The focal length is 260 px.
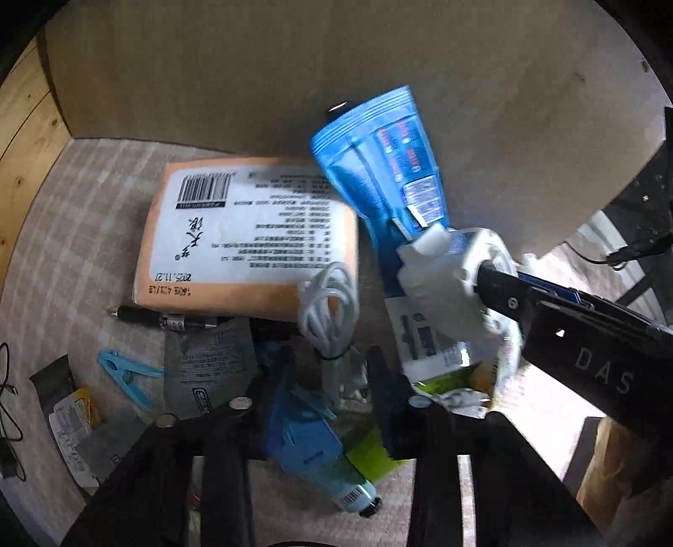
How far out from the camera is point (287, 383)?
95 millimetres

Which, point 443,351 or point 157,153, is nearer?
point 443,351

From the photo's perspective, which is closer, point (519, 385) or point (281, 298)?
point (281, 298)

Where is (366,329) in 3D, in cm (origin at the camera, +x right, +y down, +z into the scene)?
(1.9, 2.5, 13.7)

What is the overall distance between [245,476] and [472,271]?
98 millimetres

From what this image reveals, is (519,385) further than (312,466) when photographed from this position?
Yes

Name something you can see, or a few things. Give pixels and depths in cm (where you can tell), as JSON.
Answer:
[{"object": "blue pouch", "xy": [387, 168]}, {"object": "orange tissue pack", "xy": [248, 236], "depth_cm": 10.0}, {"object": "black pen", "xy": [160, 320], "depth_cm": 11.0}, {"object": "blue peg", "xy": [126, 375], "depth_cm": 11.3}, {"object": "grey sachet", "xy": [206, 366], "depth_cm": 11.0}, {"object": "blue clip holder", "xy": [303, 429], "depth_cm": 9.9}]

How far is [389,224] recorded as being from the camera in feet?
0.383

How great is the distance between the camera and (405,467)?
0.404ft

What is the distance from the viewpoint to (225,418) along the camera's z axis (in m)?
0.066

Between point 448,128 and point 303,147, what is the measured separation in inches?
3.57

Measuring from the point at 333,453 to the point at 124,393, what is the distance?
129 millimetres

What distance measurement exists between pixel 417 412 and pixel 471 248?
0.063 metres

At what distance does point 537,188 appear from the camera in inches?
4.76

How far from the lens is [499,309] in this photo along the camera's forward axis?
80 mm

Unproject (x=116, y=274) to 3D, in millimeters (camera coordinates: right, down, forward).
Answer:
(-143, -5, 129)

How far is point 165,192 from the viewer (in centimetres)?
10.0

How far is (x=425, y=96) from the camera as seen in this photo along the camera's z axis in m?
0.102
